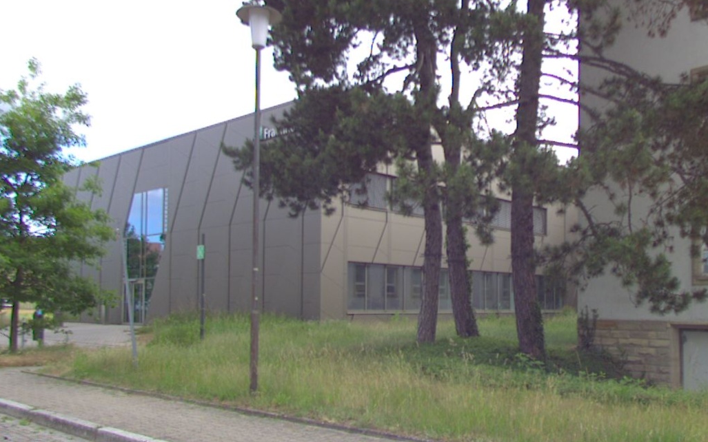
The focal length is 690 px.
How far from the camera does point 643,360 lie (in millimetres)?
18190

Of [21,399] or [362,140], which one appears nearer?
[21,399]

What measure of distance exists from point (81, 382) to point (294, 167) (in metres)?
5.51

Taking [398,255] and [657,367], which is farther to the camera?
[398,255]

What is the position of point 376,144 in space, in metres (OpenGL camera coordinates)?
(0.44, 1.40, -13.24)

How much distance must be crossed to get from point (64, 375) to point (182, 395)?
4.32 meters

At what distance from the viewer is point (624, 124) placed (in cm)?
1199

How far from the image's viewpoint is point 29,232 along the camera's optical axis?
18.3 meters

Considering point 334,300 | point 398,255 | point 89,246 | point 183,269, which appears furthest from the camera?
point 183,269

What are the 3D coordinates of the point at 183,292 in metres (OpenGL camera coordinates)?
(-8.64, -3.59, -36.15)

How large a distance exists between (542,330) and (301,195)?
22.6ft

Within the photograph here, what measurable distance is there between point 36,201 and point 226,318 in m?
11.2

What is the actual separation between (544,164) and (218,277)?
25.0m

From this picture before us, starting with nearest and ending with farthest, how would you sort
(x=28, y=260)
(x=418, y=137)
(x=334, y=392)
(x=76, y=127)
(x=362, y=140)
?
(x=334, y=392), (x=362, y=140), (x=418, y=137), (x=28, y=260), (x=76, y=127)

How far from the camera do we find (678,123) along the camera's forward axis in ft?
40.6

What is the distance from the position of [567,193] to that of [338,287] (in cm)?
1889

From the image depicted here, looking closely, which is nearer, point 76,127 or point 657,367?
point 657,367

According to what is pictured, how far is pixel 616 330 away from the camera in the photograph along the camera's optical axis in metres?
18.8

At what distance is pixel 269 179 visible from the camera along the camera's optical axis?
53.2ft

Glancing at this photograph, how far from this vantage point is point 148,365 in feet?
41.5

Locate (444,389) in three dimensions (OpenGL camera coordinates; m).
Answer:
(1.39, -2.48, -10.22)

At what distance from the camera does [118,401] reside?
34.1ft

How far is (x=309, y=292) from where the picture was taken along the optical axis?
29.0 metres
